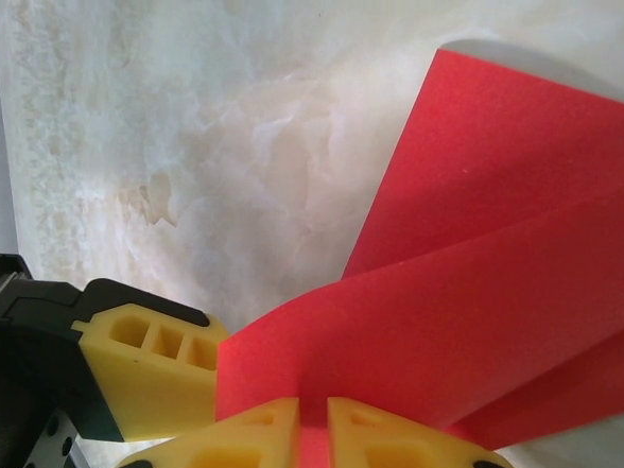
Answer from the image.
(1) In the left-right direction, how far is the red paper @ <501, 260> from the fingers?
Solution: Right 3.2 cm
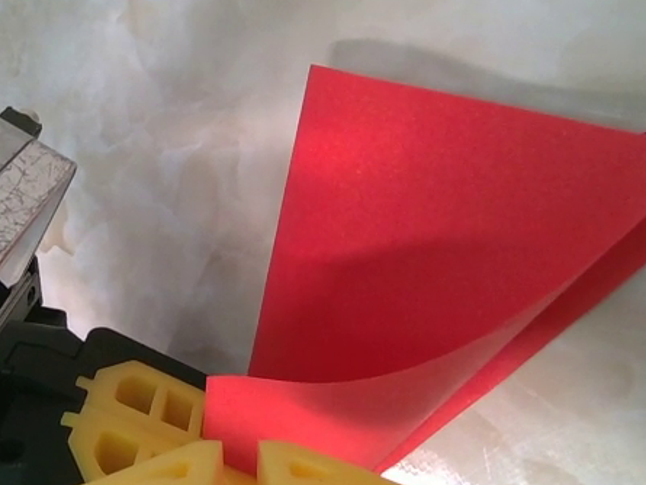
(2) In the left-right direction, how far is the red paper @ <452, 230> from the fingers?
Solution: Right 4.3 cm
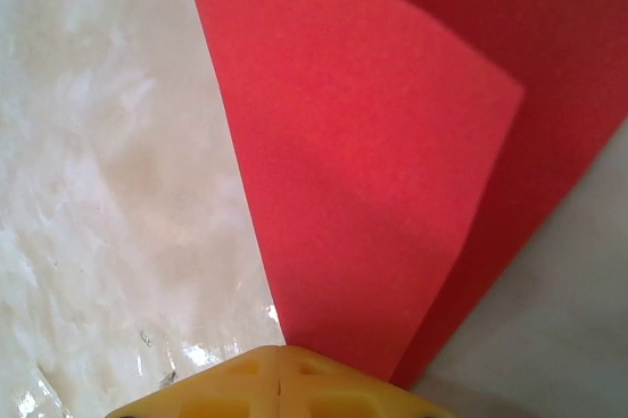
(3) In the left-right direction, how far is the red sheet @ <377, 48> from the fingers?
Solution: Right 1.7 cm
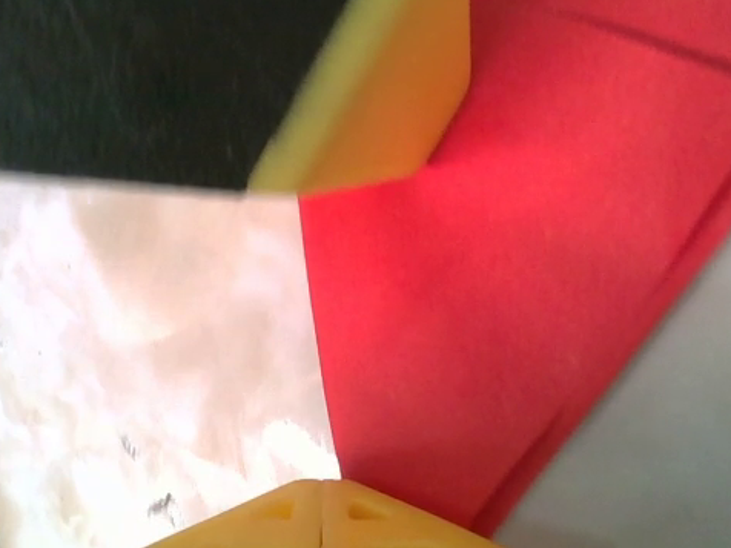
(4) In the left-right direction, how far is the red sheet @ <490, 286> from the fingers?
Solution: Right 2.3 cm
